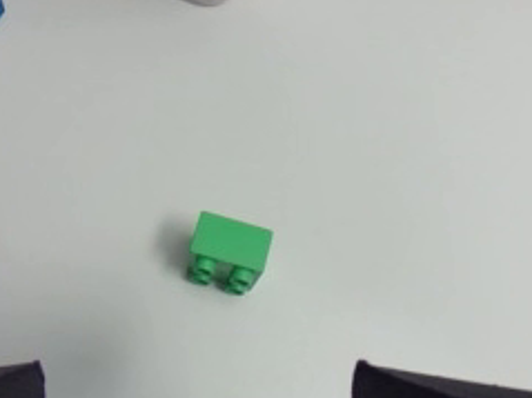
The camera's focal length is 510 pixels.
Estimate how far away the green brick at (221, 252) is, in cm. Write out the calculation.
Physical size ≈ 3.2 cm
Endpoints: (191, 244), (265, 265)
Apparent size = √((265 - 191)² + (265 - 244)²) = 77 px
Distance from the camera = focal length × physical size / apparent size = 510 × 3.2 / 77 = 21.2 cm
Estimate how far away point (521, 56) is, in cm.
30.9
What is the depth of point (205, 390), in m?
0.217
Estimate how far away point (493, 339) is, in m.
0.235
